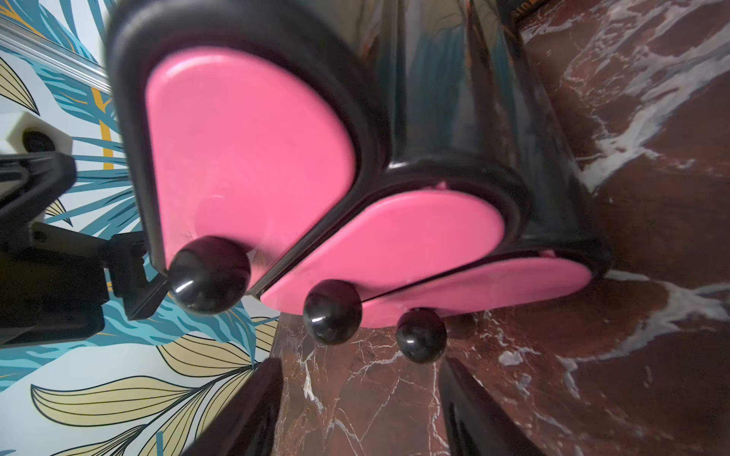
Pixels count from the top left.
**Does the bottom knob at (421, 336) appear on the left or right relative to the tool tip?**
right

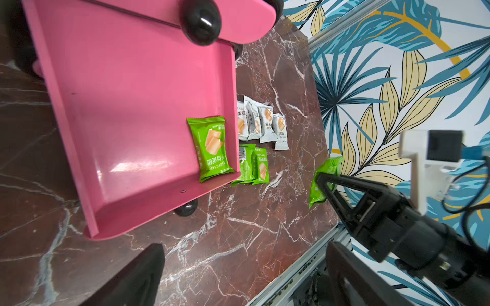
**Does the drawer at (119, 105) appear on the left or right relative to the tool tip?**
left

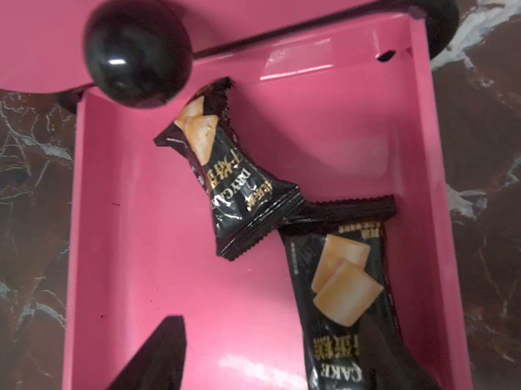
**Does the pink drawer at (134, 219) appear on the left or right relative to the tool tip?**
left

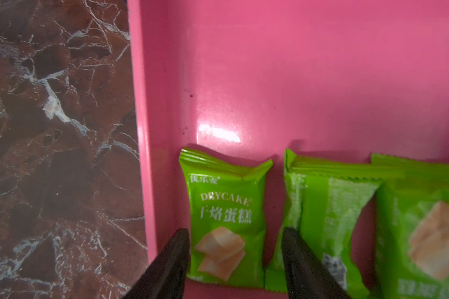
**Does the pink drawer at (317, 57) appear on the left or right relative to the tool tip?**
right

